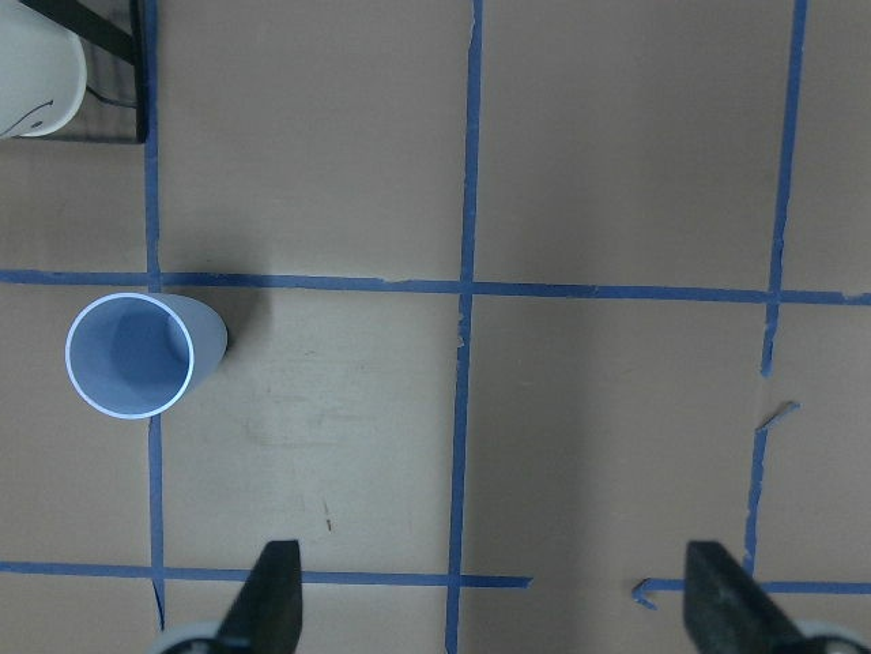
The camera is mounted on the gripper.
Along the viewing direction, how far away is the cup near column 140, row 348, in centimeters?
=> 46.4 centimetres
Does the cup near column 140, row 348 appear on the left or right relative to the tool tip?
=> left
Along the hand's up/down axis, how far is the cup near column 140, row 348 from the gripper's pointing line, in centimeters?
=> up by 0.9 centimetres
